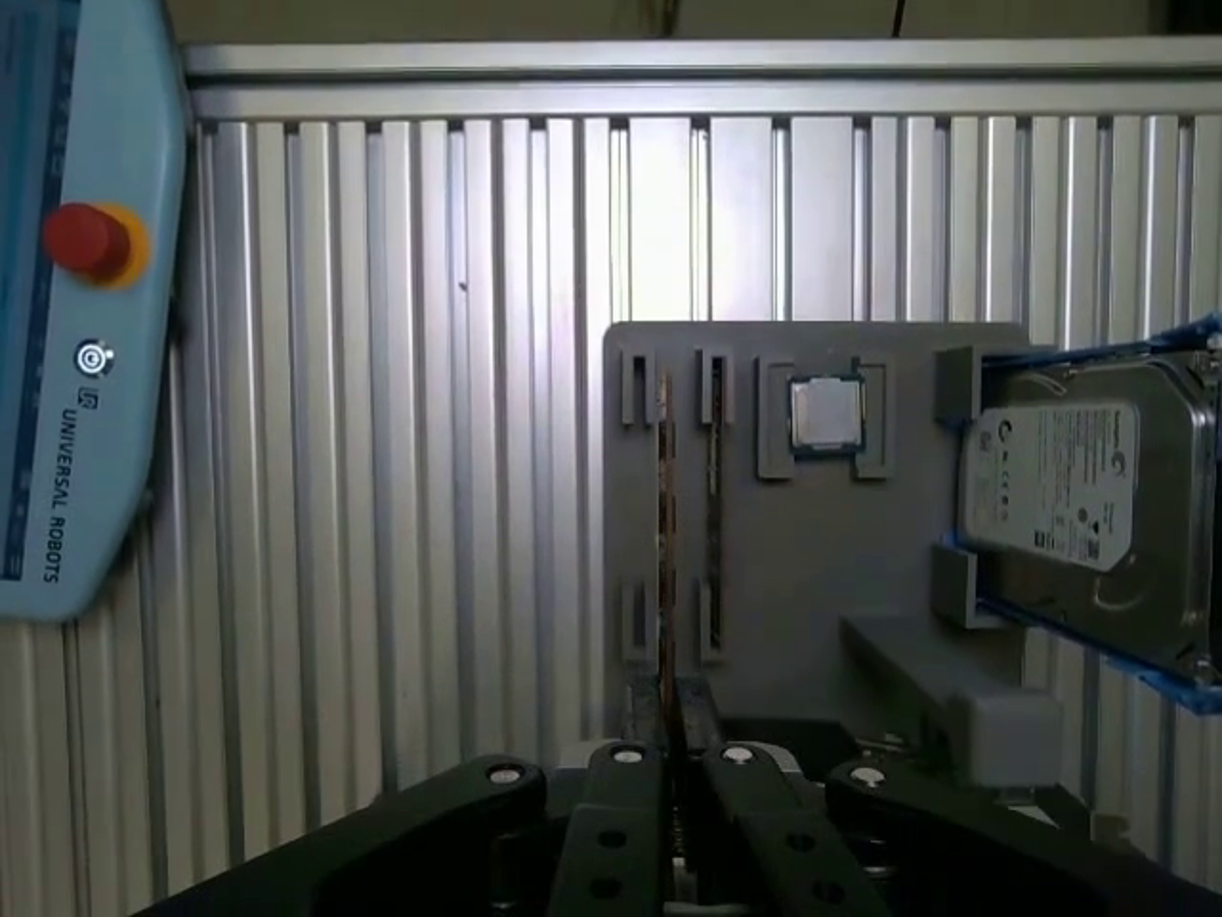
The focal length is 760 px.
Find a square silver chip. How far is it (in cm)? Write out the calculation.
Pixel: (825, 402)
Edges: (826, 377), (826, 451)
Size in pixels = 451 - 377 = 74 px
True size: about 3.5 cm
Distance from the camera = focal length * true size / size in pixels = 760 * 3.5 / 74 = 35.9 cm
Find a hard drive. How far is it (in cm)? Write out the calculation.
Pixel: (1089, 472)
Edges: (1087, 356), (1091, 644)
Size in pixels = sqrt((1091 - 1087)^2 + (644 - 356)^2) = 288 px
True size: about 10.4 cm
Distance from the camera = focal length * true size / size in pixels = 760 * 10.4 / 288 = 27.4 cm
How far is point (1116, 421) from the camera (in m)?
0.254
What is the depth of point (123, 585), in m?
0.373
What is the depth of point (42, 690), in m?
0.376
